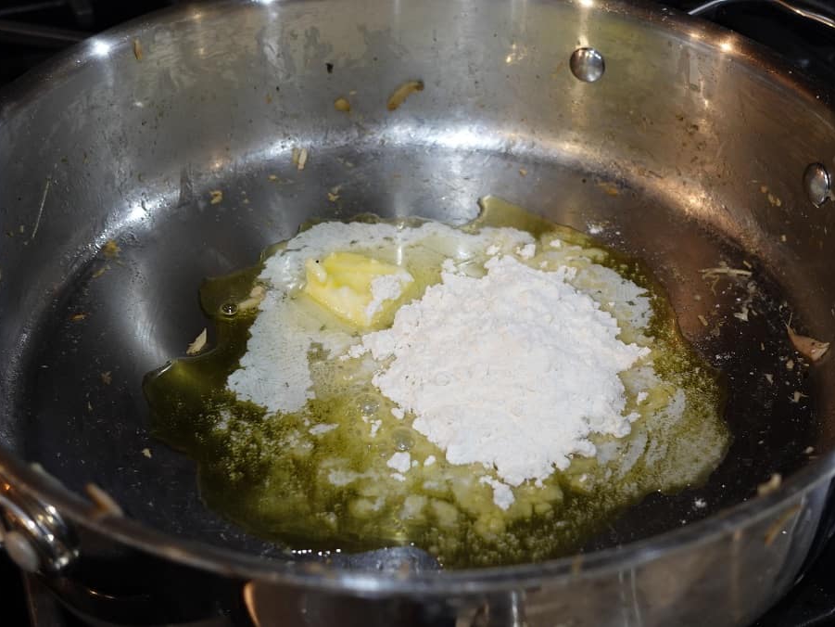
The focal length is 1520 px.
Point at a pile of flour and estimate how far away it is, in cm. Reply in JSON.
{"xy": [507, 369], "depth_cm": 42.8}
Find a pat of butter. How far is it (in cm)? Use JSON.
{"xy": [355, 287], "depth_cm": 45.6}
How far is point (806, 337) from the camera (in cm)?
45.3
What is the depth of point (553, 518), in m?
0.40
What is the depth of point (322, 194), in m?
0.50
